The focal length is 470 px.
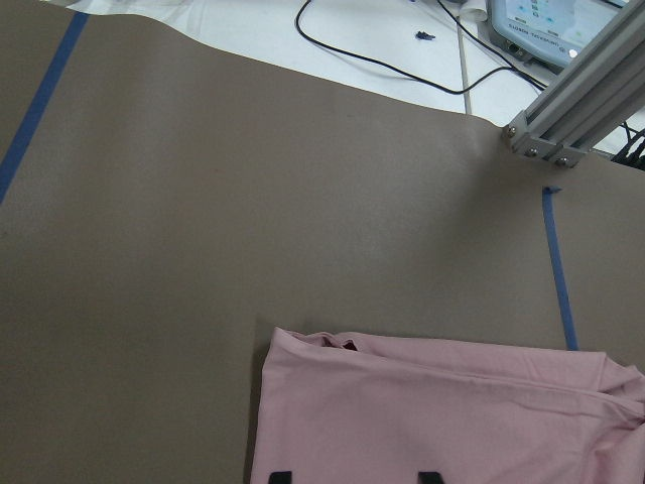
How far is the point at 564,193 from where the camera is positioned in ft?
1.377

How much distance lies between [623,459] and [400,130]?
11.40 inches

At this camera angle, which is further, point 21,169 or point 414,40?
point 414,40

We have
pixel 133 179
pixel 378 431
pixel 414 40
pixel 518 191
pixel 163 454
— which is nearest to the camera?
pixel 163 454

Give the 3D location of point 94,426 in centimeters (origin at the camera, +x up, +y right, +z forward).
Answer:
(-9.2, -11.6, 23.7)

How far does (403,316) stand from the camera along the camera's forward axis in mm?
317

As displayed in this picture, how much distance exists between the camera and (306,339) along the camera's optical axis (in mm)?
290

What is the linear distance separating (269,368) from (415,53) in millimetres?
496

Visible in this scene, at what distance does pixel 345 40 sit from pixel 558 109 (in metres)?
0.306

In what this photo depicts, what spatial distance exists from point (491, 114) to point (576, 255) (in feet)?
0.919

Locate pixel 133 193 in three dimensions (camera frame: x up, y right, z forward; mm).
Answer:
(33, -121, 300)

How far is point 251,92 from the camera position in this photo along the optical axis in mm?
367

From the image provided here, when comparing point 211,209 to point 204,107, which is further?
point 204,107

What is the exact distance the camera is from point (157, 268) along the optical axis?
0.283 metres

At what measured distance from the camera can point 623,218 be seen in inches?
16.83

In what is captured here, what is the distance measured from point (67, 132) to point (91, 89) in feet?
0.133

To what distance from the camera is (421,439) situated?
0.923 feet

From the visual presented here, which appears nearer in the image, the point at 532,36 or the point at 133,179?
the point at 133,179

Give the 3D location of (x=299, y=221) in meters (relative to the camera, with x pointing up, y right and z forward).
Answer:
(0.016, -0.016, 0.327)

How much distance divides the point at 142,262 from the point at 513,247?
0.275m

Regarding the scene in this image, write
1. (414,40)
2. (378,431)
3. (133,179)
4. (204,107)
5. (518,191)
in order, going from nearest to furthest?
(378,431)
(133,179)
(204,107)
(518,191)
(414,40)

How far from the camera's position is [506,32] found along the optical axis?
2.145 feet

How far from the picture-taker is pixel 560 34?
0.691m
